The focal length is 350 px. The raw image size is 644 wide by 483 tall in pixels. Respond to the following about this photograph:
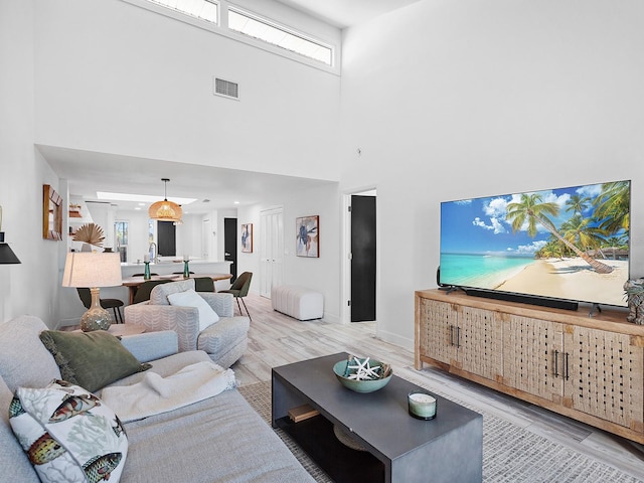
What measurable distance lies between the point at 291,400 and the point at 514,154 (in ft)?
9.28

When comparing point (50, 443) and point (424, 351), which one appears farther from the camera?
point (424, 351)

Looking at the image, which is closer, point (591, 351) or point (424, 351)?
point (591, 351)

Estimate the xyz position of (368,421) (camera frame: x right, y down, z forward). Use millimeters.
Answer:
(222, 854, 1683)

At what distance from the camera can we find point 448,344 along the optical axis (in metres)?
3.20

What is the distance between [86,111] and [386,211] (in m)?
3.46

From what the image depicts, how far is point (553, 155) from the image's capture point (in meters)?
2.93

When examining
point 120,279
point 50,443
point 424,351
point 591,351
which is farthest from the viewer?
point 424,351

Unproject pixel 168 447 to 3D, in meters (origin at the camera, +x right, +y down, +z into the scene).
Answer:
(-0.62, 0.83, 1.44)

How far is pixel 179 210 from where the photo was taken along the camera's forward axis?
5672 mm

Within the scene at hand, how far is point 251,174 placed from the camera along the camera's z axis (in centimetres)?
481

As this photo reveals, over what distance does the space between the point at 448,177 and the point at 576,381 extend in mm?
2187

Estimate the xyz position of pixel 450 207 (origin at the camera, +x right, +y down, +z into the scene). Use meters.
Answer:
(1.24, -0.33, 3.44)

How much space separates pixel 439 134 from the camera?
3.90 metres

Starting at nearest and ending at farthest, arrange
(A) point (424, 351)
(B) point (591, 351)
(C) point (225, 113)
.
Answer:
(B) point (591, 351)
(A) point (424, 351)
(C) point (225, 113)

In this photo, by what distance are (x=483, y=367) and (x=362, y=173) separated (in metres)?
2.94

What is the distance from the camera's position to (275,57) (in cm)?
475

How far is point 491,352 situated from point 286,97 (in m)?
3.95

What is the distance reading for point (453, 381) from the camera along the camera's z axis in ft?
10.5

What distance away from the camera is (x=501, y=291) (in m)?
2.95

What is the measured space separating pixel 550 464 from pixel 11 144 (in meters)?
4.09

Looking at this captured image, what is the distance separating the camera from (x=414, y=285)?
4172 millimetres

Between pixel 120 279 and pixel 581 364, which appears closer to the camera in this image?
pixel 581 364
